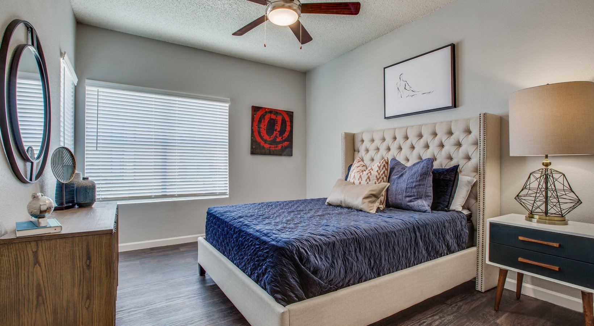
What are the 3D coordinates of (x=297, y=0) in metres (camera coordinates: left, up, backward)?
(-0.01, 1.19, -2.02)

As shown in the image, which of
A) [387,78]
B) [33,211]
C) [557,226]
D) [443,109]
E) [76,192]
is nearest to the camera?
[33,211]

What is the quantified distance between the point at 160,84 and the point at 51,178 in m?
1.82

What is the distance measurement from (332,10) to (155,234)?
318 centimetres

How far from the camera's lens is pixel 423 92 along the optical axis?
2893 millimetres

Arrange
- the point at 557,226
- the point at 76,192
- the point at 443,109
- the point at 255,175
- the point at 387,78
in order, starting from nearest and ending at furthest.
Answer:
the point at 557,226 → the point at 76,192 → the point at 443,109 → the point at 387,78 → the point at 255,175

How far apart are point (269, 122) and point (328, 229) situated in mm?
2920

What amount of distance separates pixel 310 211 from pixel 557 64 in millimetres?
2137

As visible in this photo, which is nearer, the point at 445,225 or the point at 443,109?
the point at 445,225

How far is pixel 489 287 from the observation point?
7.29ft

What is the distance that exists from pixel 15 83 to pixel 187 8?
1884 mm

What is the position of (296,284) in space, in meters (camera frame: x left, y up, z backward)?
(0.00, -0.60, -1.36)

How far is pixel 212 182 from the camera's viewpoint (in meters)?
3.89

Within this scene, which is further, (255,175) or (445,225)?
(255,175)

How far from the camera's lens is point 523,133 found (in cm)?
183

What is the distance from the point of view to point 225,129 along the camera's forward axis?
3990 millimetres

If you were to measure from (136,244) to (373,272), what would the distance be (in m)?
2.90

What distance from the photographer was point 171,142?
3.60 meters

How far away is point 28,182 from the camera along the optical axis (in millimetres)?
1474

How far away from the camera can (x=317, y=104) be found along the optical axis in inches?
177

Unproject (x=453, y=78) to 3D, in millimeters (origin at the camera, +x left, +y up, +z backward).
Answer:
(-1487, 808, -2637)

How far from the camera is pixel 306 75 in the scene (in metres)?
4.72

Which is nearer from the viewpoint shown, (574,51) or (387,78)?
(574,51)
